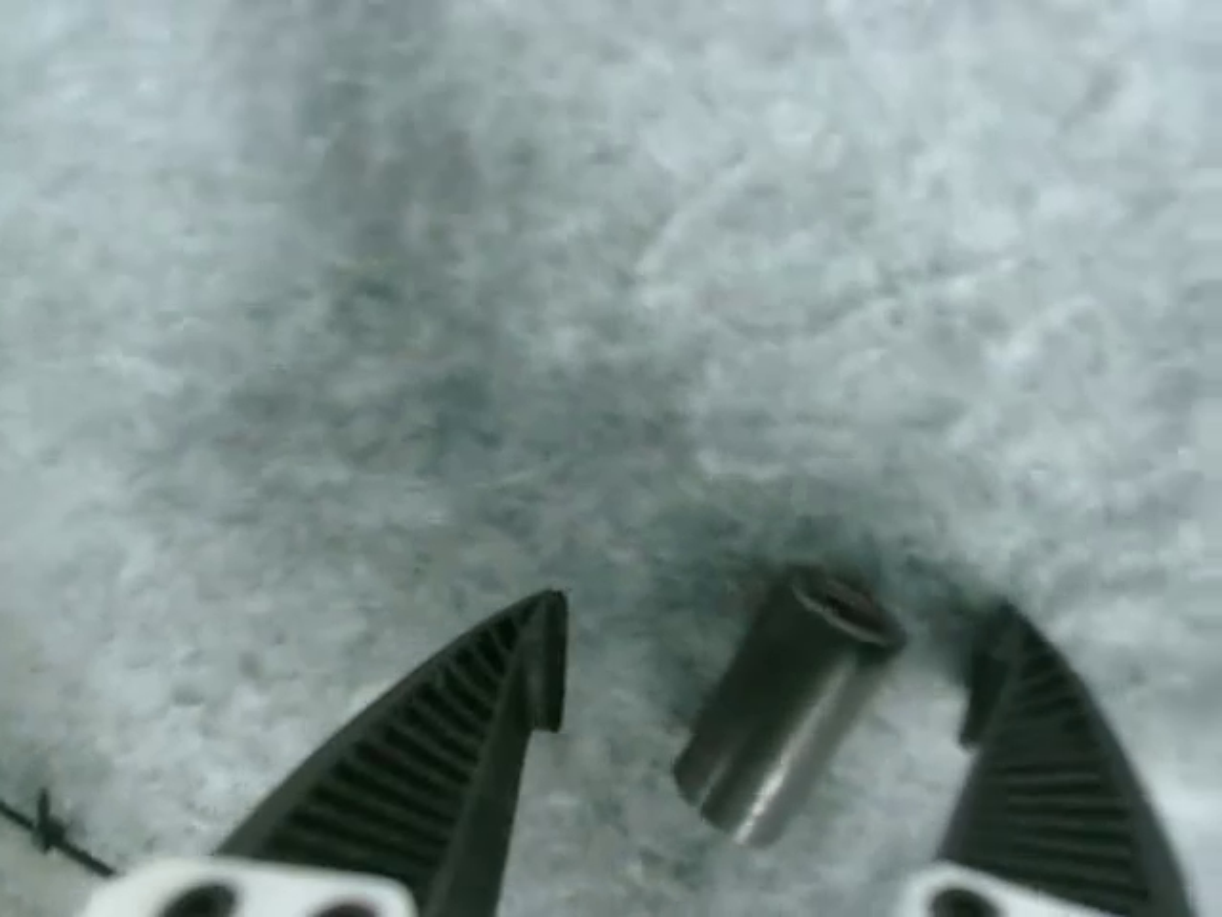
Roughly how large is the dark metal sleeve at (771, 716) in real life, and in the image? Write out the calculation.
Actual span ≈ 3.8 cm
Opposite edges: (706, 819), (858, 582)
Apparent span = √((858 − 706)² + (819 − 582)²) = 282 px
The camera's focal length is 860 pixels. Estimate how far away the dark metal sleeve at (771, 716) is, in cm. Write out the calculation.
Depth = focal length × actual span / apparent span = 860 × 3.8 / 282 = 11.6 cm
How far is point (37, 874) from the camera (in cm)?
17.4
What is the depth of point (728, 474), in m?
0.123
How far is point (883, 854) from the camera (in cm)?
12.5
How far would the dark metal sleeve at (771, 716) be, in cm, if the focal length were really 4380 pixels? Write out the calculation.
Depth = focal length × actual span / apparent span = 4380 × 3.8 / 282 = 59.0 cm
